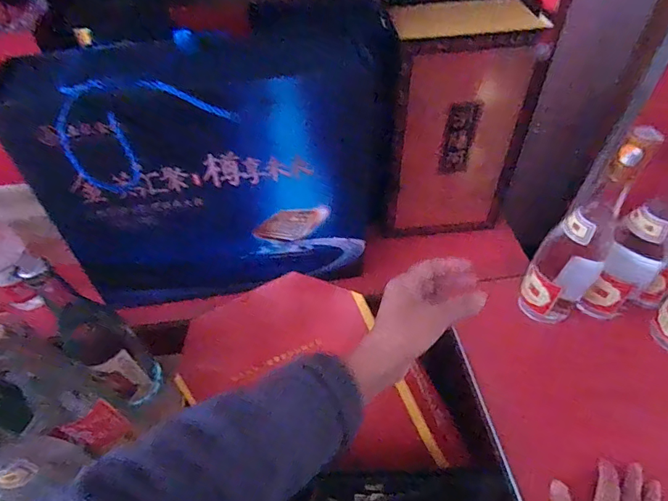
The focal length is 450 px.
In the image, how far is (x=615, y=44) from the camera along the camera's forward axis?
0.862 metres

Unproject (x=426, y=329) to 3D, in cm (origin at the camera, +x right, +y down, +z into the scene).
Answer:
(7.6, 6.5, 36.6)

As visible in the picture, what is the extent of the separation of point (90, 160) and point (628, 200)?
59.8cm

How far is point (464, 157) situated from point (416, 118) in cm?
9.8

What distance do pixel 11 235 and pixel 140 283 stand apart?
17.6 centimetres

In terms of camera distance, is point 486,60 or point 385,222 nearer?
point 486,60

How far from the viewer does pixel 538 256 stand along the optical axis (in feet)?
1.876

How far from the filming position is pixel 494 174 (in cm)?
65.2

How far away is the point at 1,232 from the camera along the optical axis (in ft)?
1.923

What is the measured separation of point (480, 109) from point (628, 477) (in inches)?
17.73

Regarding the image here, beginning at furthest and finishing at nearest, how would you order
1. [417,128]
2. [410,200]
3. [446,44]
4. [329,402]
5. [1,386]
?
1. [410,200]
2. [417,128]
3. [446,44]
4. [1,386]
5. [329,402]

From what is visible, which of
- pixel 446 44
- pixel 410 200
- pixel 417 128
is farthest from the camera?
pixel 410 200

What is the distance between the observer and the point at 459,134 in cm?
60.2

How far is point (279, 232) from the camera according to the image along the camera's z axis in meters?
0.577

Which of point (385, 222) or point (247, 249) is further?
point (385, 222)

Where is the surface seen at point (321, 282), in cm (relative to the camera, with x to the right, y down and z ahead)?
(-1.7, 4.2, 57.2)

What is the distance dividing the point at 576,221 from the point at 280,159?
338mm

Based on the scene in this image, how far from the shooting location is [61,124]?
41.6 cm

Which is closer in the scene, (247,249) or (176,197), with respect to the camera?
(176,197)

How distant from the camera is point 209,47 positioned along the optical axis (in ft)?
1.689

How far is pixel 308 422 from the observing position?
1.014 feet

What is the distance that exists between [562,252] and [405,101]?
0.264 m

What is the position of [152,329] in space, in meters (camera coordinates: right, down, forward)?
(-0.255, 0.111, 0.611)
